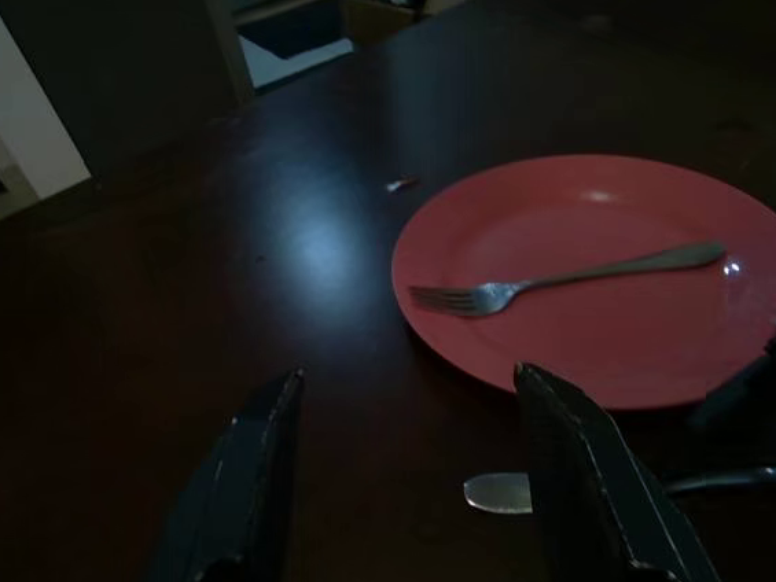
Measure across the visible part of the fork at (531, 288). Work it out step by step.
Actual span ~ 15.8 cm
Edge pixels: (422, 305), (722, 259)
Span in the image = sqrt((722 - 422)**2 + (305 - 259)**2) = 304 px
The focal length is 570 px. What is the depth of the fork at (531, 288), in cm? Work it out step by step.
Depth = focal length * actual span / span in the image = 570 * 15.8 / 304 = 29.6 cm
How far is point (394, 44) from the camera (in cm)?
64.8
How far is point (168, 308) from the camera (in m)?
0.360
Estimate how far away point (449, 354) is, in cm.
27.1
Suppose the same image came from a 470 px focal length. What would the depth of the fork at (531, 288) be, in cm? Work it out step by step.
Depth = focal length * actual span / span in the image = 470 * 15.8 / 304 = 24.4 cm
